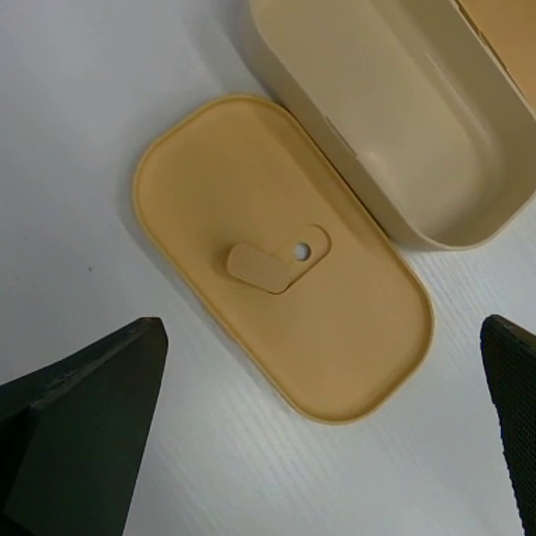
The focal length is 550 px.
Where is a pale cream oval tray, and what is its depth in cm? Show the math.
Position in the image: (365, 45)
Opposite edges: (316, 139), (470, 27)
Size in pixels = √((470 − 316)² + (139 − 27)²) = 190 px
Actual size ≈ 10.6 cm
Depth = focal length × actual size / size in pixels = 550 × 10.6 / 190 = 30.7 cm
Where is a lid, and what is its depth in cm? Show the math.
Position in the image: (240, 199)
Opposite edges: (178, 125), (395, 388)
Size in pixels = √((395 − 178)² + (388 − 125)²) = 341 px
Actual size ≈ 18.6 cm
Depth = focal length × actual size / size in pixels = 550 × 18.6 / 341 = 30.0 cm
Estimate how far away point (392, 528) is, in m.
0.315
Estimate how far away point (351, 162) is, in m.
0.282
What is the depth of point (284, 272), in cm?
29.4
